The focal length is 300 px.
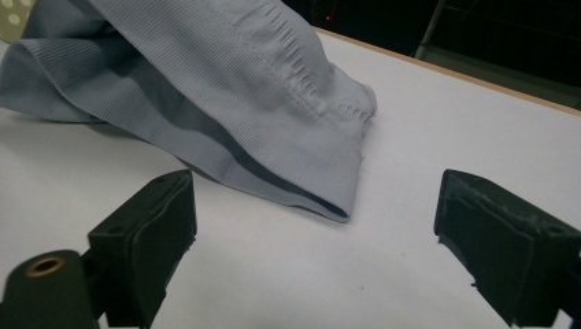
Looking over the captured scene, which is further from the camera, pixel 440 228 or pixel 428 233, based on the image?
pixel 428 233

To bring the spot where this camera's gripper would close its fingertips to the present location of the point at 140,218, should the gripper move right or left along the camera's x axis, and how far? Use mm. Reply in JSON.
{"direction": "left", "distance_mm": 42}

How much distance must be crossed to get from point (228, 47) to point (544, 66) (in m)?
1.777

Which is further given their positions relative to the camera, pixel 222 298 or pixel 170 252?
pixel 222 298

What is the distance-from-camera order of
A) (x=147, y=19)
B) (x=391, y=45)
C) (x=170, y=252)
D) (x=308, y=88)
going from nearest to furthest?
1. (x=170, y=252)
2. (x=147, y=19)
3. (x=308, y=88)
4. (x=391, y=45)

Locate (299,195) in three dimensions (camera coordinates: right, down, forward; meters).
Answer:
(0.006, 0.020, 0.190)

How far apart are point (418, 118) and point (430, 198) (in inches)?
4.59

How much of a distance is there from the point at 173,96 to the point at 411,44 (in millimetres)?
1729

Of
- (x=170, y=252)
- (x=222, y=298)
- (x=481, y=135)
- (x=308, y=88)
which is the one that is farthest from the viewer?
(x=481, y=135)

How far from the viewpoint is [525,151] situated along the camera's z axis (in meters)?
0.279

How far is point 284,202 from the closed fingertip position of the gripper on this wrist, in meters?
0.077

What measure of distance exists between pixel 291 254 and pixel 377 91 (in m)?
0.241

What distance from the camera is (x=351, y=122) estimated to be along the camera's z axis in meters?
0.222

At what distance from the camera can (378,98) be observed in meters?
0.322

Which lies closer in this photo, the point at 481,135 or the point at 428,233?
the point at 428,233

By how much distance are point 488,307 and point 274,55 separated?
18.8cm

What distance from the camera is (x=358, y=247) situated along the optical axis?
169 millimetres

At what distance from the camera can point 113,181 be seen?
7.12 inches

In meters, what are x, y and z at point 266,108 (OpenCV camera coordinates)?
(-0.015, -0.036, 0.194)

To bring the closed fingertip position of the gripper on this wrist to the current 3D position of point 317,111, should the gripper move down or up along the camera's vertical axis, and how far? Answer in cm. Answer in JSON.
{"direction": "up", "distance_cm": 4.3}

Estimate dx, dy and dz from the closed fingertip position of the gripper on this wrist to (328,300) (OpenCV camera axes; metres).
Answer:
(0.009, 0.059, 0.030)

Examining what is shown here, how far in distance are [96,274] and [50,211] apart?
0.132 meters

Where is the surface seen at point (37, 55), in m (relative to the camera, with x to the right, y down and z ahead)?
(-0.146, -0.063, 0.171)

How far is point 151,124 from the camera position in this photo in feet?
0.684

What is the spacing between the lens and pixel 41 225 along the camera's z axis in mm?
151

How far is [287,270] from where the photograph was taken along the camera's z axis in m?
0.151

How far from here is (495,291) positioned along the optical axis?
0.074 metres
